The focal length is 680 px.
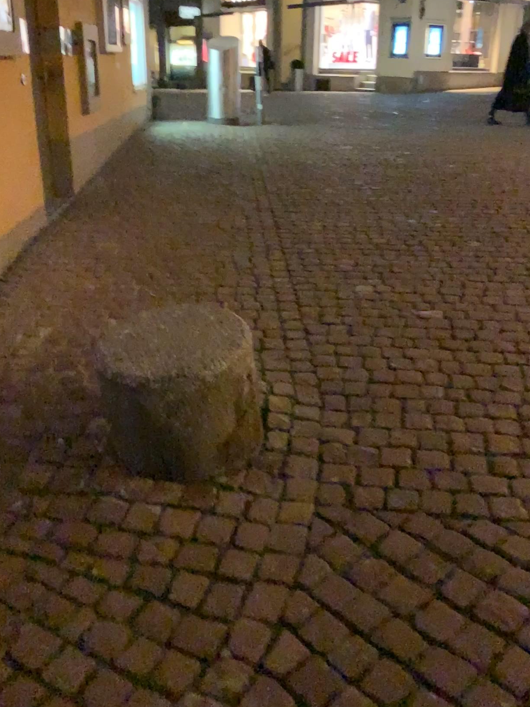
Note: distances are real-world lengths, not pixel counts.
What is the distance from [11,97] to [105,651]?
3.08 metres

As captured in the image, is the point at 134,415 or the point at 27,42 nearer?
the point at 134,415

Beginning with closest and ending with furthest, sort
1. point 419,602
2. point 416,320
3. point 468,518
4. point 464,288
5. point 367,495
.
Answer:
1. point 419,602
2. point 468,518
3. point 367,495
4. point 416,320
5. point 464,288

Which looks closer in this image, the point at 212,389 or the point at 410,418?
the point at 212,389

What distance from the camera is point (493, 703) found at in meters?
1.39

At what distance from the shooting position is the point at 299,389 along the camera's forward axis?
2.62 meters

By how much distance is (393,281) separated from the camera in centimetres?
367

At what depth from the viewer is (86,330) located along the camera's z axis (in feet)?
9.97

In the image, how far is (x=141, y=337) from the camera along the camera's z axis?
2.13 m

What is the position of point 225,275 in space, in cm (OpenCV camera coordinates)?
(-22, -43, 379)

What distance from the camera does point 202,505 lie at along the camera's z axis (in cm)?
200

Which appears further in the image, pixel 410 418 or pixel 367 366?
pixel 367 366

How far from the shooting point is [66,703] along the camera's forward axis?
1.44 m

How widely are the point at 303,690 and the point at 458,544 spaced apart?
59 cm

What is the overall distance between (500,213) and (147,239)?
255cm

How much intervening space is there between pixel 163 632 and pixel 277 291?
2.20 metres

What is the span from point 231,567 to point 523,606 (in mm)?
716

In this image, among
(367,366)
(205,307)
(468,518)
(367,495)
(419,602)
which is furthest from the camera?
(367,366)

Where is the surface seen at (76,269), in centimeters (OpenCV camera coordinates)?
(-105, -47, 380)

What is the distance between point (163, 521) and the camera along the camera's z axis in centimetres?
194

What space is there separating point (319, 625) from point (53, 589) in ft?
2.17

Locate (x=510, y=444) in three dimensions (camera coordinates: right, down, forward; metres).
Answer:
(0.81, 0.30, 2.24)

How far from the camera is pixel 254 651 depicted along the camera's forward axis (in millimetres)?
1559
